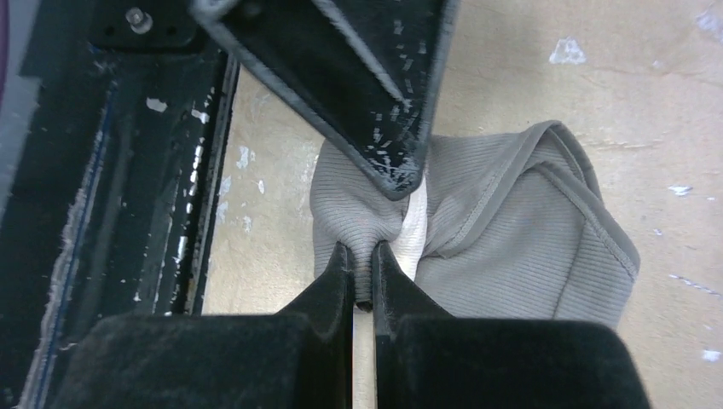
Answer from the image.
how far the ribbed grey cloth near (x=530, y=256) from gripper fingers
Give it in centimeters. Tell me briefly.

Looks like 7.2 cm.

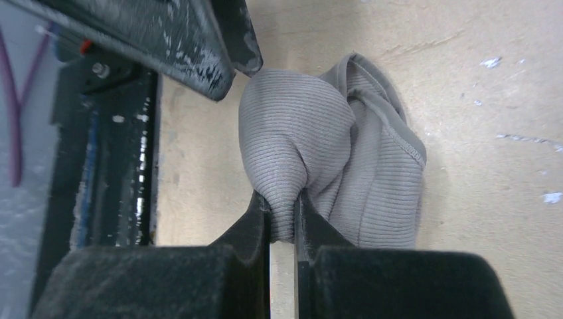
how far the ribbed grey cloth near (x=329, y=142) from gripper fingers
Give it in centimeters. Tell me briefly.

Looks like 3.6 cm.

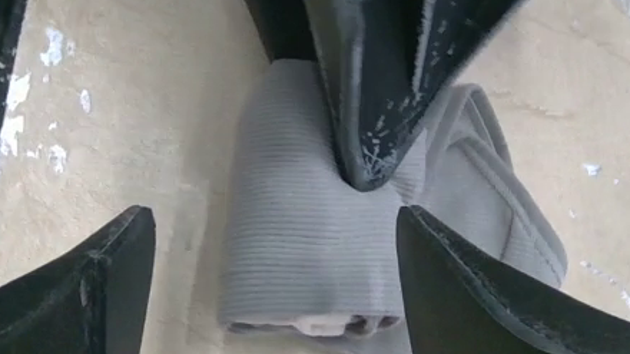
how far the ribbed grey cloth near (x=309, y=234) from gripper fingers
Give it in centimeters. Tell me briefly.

Looks like 3.0 cm.

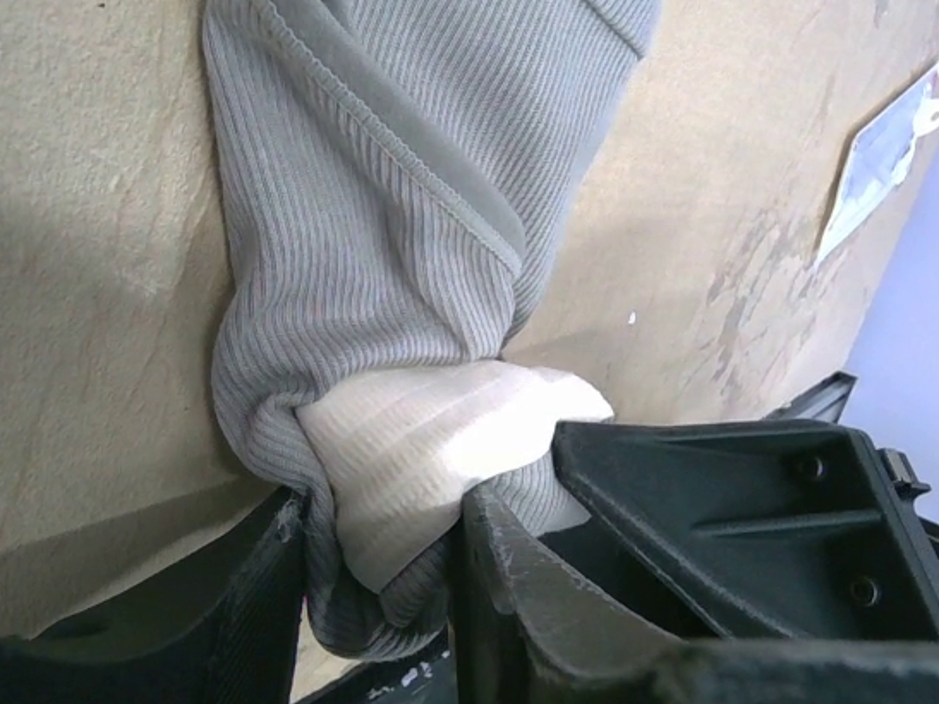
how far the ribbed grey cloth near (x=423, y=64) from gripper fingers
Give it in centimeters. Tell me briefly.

Looks like 8.0 cm.

